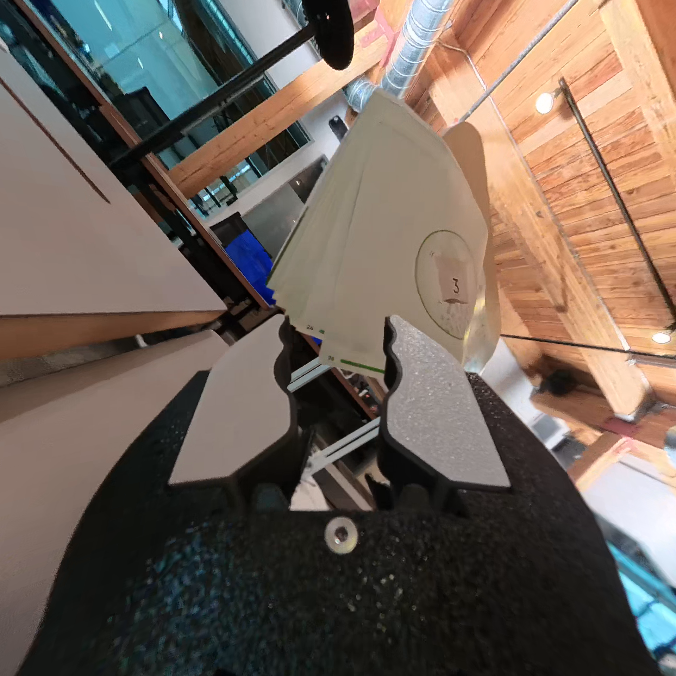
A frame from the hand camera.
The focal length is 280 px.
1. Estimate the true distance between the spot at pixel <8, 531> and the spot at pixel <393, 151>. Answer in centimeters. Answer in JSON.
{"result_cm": 28.3}
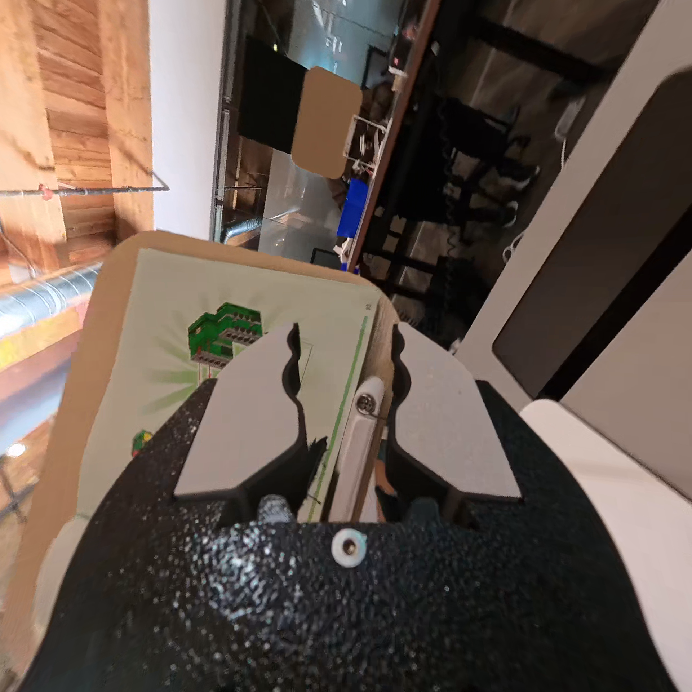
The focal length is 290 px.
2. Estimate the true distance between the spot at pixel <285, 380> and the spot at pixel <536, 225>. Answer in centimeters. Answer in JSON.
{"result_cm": 35.9}
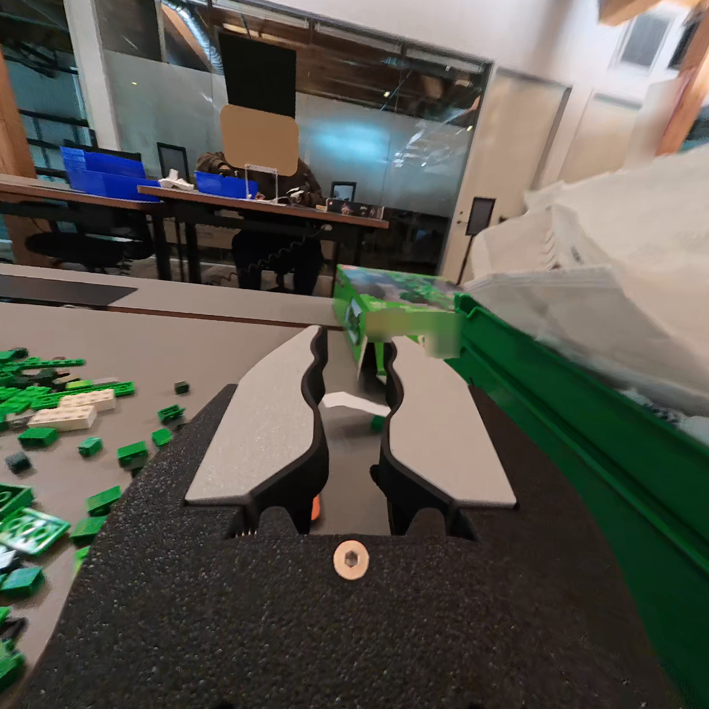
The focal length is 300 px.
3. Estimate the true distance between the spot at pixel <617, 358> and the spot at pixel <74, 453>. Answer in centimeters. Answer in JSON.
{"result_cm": 30.6}
